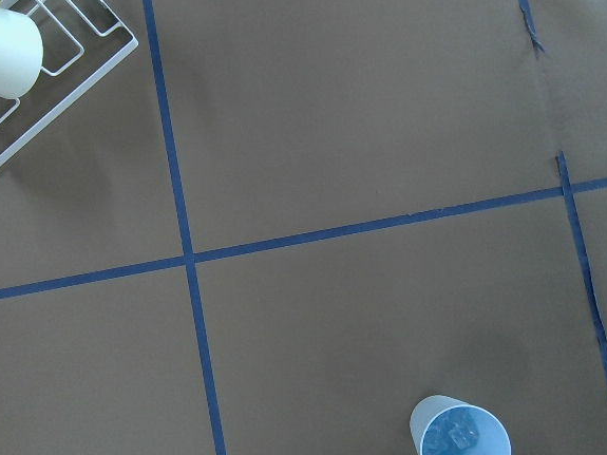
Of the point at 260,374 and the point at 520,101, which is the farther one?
the point at 520,101

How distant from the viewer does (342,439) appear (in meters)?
0.488

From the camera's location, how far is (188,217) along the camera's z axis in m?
0.509

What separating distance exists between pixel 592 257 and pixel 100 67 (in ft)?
1.803

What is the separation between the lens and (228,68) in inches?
20.73

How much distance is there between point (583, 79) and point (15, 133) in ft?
1.983

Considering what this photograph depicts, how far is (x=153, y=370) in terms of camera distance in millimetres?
492

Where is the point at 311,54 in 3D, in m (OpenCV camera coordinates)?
(0.009, -0.185, 0.529)

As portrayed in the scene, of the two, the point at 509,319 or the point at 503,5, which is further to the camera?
the point at 503,5

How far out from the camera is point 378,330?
1.640 feet

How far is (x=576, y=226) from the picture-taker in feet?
1.687

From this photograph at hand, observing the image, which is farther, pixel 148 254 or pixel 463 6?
pixel 463 6

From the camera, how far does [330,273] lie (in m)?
0.505

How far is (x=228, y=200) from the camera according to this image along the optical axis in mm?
512

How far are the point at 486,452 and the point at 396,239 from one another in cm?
21.4

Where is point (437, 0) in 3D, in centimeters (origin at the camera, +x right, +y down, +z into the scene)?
(14.4, -24.5, 53.8)

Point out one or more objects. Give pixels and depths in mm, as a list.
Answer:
- ice [451,433]: 470 mm

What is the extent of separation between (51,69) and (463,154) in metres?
0.446
